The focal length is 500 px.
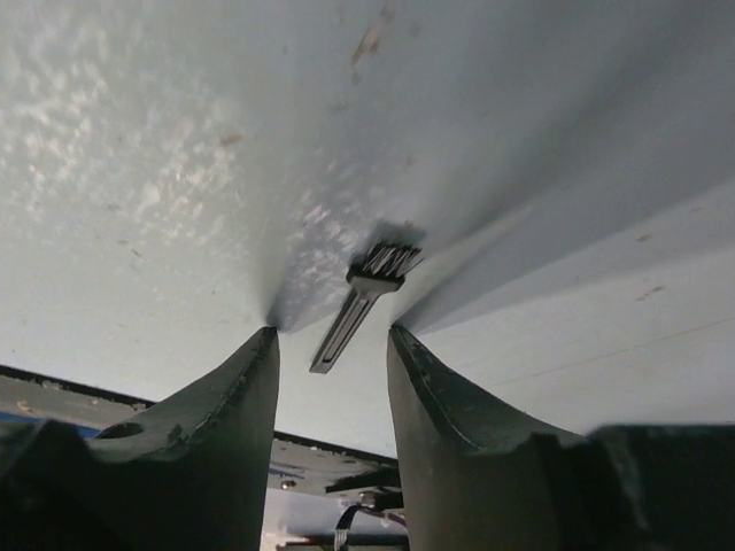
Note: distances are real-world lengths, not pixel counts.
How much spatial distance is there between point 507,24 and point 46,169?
0.085m

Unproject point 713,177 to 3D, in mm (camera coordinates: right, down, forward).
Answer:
(62, -18, 93)

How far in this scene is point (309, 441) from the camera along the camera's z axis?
10.39 inches

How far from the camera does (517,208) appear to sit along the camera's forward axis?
0.100m

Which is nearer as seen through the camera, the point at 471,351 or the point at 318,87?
the point at 318,87

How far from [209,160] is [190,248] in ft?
0.101

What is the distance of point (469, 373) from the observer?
178mm

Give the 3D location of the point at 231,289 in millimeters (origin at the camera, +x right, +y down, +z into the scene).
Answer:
(-36, 4, 129)

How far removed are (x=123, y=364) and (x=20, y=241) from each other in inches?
3.06

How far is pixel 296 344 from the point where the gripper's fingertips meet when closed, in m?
0.016

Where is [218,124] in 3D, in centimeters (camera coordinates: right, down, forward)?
(-2.5, -2.6, 8.2)

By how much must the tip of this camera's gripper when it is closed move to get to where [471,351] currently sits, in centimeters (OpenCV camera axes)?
(4.4, 0.7, 1.2)

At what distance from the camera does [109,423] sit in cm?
22.8

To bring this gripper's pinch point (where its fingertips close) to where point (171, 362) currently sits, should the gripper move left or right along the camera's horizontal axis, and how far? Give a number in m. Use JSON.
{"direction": "left", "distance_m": 0.060}

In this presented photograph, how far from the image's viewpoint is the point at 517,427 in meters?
0.074

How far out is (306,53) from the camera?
2.79 inches

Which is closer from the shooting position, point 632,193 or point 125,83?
point 125,83

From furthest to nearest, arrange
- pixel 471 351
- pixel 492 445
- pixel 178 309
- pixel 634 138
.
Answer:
pixel 471 351
pixel 178 309
pixel 634 138
pixel 492 445

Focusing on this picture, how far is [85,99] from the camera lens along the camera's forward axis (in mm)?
77

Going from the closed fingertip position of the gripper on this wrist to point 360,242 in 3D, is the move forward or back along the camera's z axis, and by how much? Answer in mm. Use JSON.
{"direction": "back", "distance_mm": 38}

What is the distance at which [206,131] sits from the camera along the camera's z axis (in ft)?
0.273

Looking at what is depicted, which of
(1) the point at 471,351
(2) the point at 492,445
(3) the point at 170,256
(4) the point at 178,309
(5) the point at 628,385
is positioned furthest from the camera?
(5) the point at 628,385

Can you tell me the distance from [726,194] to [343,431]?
0.193 m

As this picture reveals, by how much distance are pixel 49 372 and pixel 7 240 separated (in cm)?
9.7

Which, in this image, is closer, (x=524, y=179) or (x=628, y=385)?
(x=524, y=179)

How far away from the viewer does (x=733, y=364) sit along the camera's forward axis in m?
0.167

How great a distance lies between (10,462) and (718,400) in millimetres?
233
